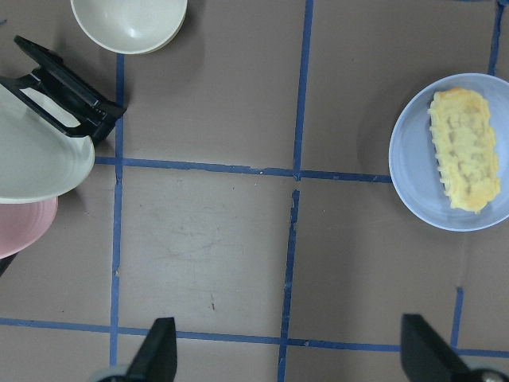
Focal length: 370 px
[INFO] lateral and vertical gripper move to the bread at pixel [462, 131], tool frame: 9 inches right, 4 inches up
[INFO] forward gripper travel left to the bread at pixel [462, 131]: 12 inches
